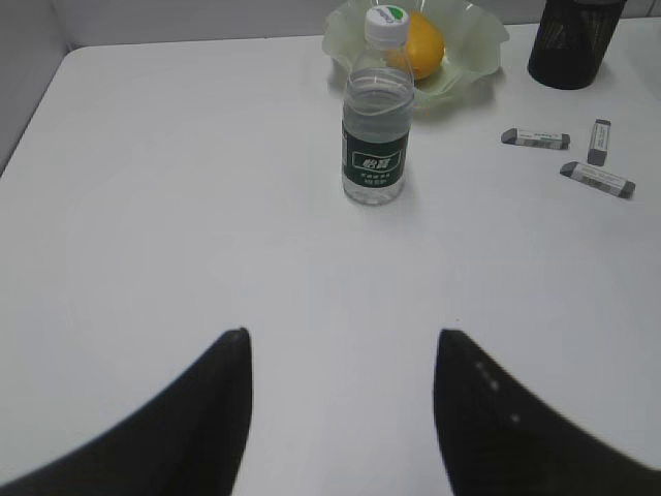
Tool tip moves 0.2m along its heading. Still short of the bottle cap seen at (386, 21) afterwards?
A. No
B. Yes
B. Yes
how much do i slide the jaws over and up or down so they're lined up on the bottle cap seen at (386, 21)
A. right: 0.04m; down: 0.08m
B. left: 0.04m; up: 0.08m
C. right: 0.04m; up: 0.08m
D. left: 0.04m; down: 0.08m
C. right: 0.04m; up: 0.08m
